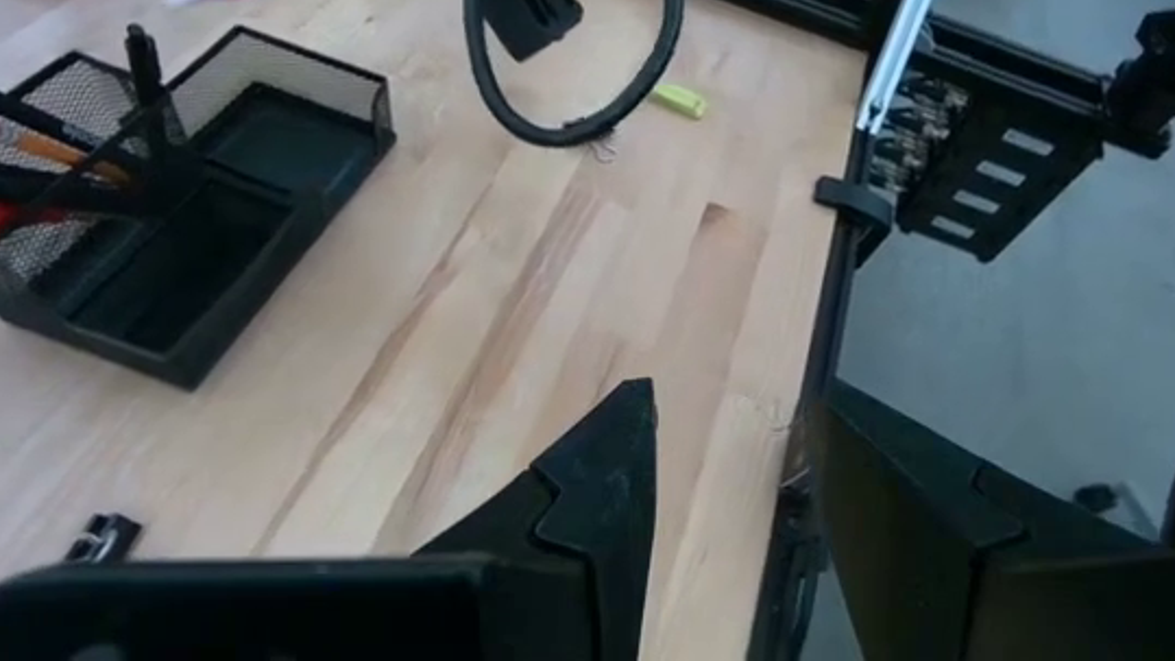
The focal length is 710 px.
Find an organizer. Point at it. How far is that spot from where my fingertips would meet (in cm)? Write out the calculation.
Where the fingertips would meet: at (725, 399), depth ≈ 11.0 cm
Organizer: at (234, 227), depth ≈ 40.6 cm
Forward = object depth - fingertip depth = 40.6 - 11.0 = 29.6 cm
Right of the fingertips ≈ -25.7 cm
Down from the fingertips ≈ -4.7 cm
Straight-line distance = √(forward² + right² + down²) = √(29.6² + (-25.7)² + (-4.7)²) = 39.5 cm
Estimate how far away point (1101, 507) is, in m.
1.383
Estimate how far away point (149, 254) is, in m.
0.378
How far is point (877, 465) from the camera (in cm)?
7.8
